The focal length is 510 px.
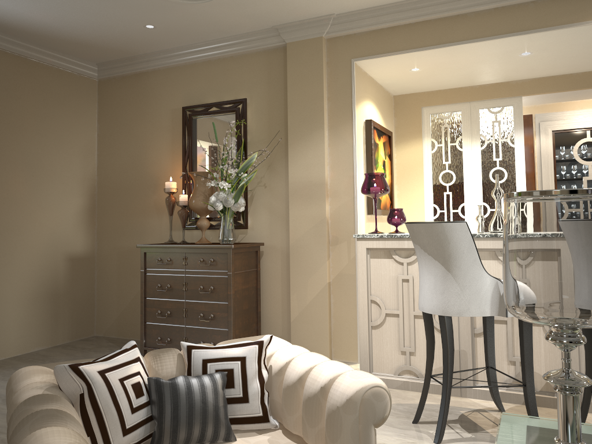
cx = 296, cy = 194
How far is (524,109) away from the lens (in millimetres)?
5493

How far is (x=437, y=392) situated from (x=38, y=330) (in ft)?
9.85

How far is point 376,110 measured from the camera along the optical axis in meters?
4.04

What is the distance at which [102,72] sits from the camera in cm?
454

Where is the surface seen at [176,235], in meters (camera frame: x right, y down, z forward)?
(-0.97, 0.33, 4.15)

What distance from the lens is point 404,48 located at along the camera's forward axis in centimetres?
341

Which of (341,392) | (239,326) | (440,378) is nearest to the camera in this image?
(341,392)

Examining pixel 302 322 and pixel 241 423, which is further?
pixel 302 322

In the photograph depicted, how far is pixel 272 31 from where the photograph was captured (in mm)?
3800

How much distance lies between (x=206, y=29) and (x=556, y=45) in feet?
7.90

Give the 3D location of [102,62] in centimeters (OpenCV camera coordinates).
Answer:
(-171, -116, 452)

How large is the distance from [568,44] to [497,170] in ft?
3.82

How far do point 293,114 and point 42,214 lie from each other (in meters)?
2.14

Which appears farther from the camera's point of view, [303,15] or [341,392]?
[303,15]

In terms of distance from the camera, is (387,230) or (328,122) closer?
(328,122)

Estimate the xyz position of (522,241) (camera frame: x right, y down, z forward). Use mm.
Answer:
(487, 102, 1099)

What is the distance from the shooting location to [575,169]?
17.3 feet

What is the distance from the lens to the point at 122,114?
4457 millimetres

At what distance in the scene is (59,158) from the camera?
4.20 meters

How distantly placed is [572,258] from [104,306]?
4.15m

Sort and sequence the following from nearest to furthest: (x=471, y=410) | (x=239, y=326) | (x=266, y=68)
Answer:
(x=471, y=410) → (x=239, y=326) → (x=266, y=68)

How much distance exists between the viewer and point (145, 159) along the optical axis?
4317mm

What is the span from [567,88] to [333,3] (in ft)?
6.51
